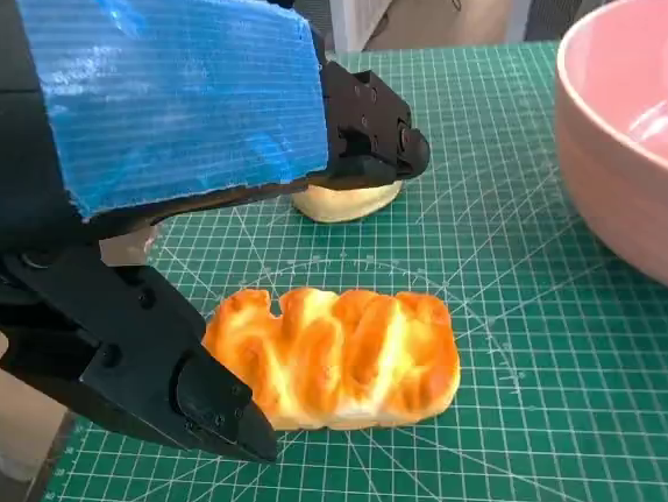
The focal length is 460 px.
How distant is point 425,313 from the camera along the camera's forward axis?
0.20m

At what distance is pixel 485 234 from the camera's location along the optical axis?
0.909 ft

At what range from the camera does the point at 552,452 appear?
19.3 cm

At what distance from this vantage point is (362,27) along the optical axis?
1.72m

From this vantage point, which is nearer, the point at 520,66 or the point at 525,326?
the point at 525,326

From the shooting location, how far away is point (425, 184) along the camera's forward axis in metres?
0.31

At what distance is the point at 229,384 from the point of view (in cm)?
9.6

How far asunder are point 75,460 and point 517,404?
20.9cm

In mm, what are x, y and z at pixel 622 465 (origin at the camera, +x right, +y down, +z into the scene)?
(120, 89, 187)

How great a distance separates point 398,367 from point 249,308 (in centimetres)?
7.3

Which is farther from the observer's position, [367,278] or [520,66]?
[520,66]

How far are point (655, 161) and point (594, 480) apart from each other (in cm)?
12.8

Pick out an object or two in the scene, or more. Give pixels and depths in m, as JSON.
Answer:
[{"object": "striped bread", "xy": [338, 356], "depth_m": 0.186}]

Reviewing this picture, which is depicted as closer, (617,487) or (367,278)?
(617,487)

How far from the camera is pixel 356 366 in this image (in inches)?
7.20

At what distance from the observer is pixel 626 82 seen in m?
0.28

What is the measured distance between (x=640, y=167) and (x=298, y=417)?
16.6 cm

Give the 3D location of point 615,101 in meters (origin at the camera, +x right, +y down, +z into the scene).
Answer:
(0.176, -0.093, 0.286)
